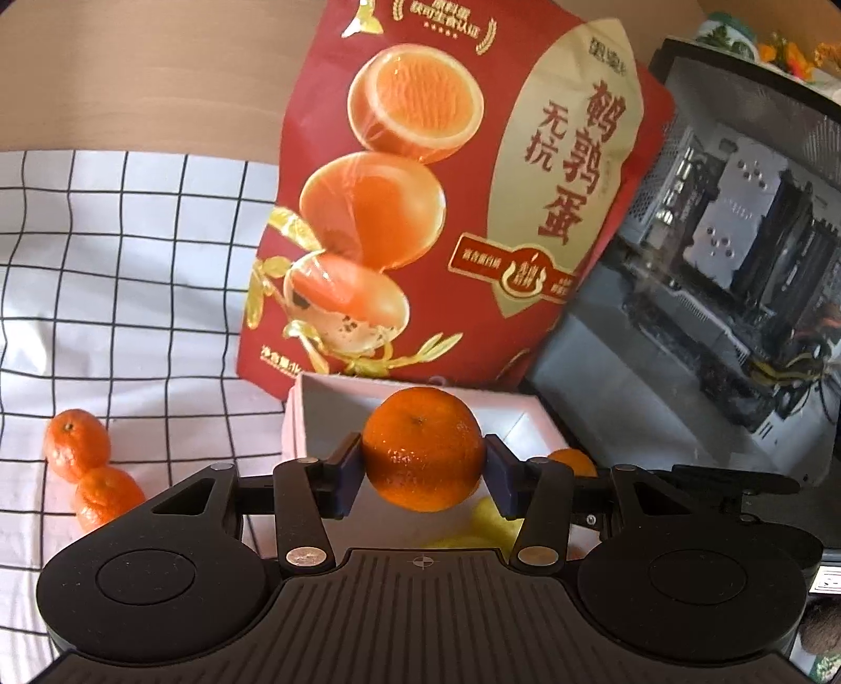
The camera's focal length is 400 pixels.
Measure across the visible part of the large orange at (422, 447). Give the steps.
Actual span ≈ 4.7 cm
Endpoints: (412, 387), (434, 511)
Span in the image = √((434 − 412)² + (511 − 387)²) = 126 px
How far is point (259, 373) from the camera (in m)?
0.294
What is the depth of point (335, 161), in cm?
20.6
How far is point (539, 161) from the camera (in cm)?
22.5
